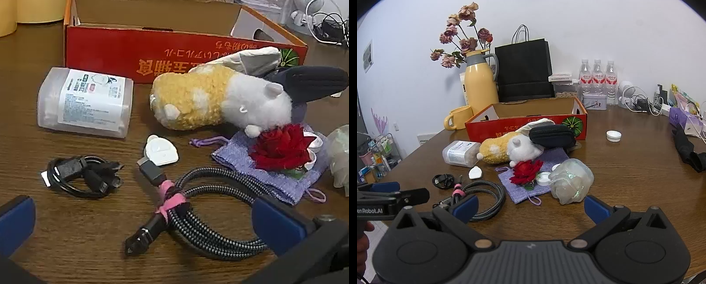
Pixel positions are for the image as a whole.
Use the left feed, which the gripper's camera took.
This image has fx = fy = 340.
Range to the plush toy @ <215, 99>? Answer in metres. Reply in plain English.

The camera is separated from the plush toy @ <215, 99> by 0.317m.

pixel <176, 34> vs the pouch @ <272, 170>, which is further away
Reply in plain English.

Given pixel <176, 34> and the pouch @ <272, 170>, the farther one from the lens is pixel <176, 34>.

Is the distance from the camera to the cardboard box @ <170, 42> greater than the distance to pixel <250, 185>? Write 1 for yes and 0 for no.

1

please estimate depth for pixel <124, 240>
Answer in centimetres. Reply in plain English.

The distance between the lens and pixel <124, 240> is 22.1cm.

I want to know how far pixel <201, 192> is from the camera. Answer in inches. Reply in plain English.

The estimated depth of pixel <201, 192> from the camera is 10.5in.

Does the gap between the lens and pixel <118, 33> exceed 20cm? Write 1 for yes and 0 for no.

1

